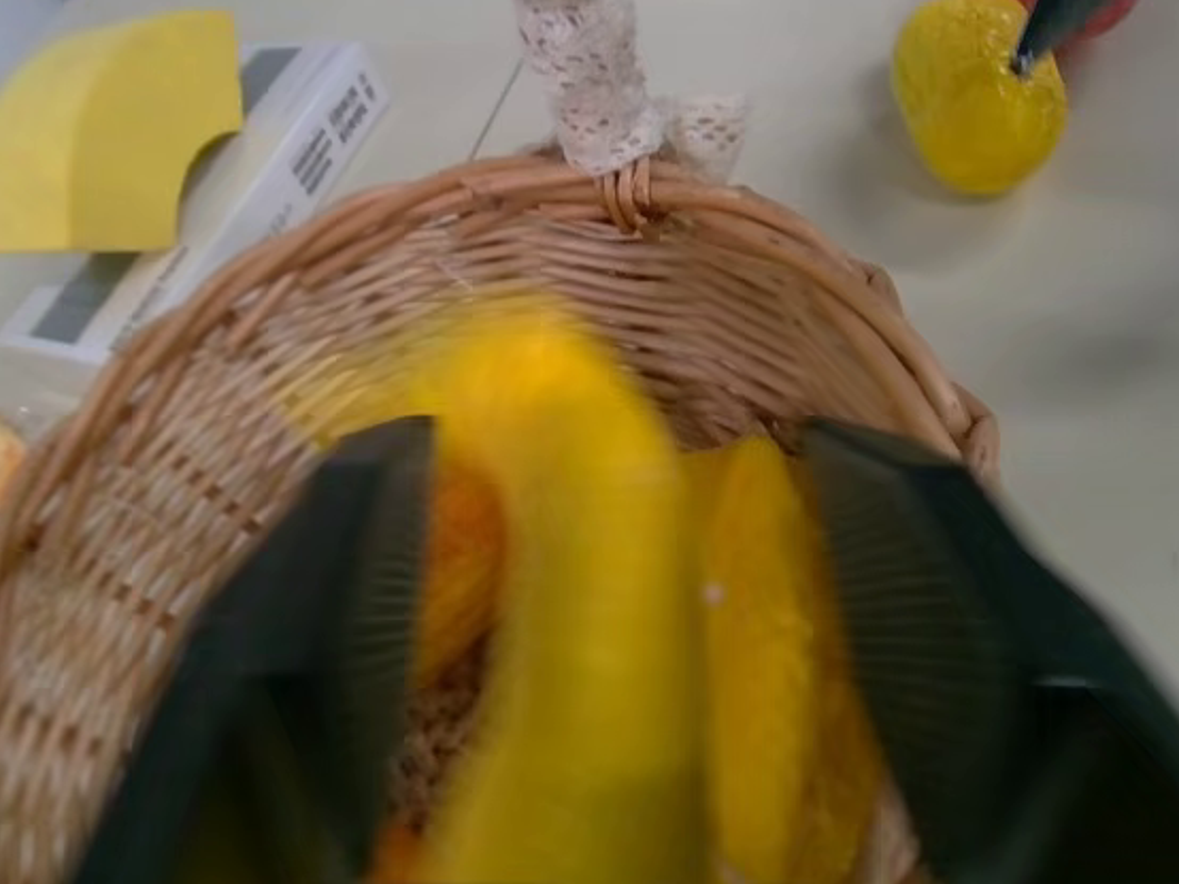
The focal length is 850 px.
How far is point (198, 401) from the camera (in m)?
0.210
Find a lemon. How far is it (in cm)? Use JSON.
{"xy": [982, 124], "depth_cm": 24.8}
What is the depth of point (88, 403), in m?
0.191
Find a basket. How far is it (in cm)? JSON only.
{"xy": [750, 326], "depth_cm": 17.7}
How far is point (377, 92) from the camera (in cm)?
39.2
